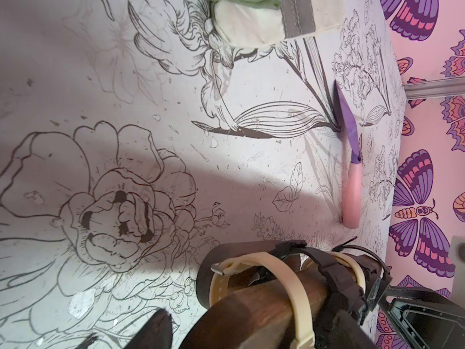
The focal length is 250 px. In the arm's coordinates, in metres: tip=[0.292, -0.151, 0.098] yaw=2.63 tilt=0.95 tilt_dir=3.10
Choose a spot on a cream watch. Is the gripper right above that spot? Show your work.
Cream watch: at (299, 304)
Going straight down, the gripper lands at: (254, 324)
Offset right in the image ≈ 0.020 m
Offset up in the image ≈ 0.002 m
Image right, in the arm's axes = (cos(yaw), sin(yaw)) = (cos(2.63), sin(2.63)) = (-0.872, 0.490)
Image up, in the arm's axes = (-sin(yaw), cos(yaw)) = (-0.490, -0.872)
Move = offset right × image right + offset up × image up = 0.020 × (-0.872, 0.490) + 0.002 × (-0.490, -0.872) = (-0.018, 0.008) m
Target = tip + move = (0.292, -0.151) + (-0.018, 0.008) = (0.274, -0.143) m
Length of the move = √((-0.018)² + 0.008²) = 0.01970 m
Lined up (within 0.02 m)? 0.01970 < 0.02, so yes
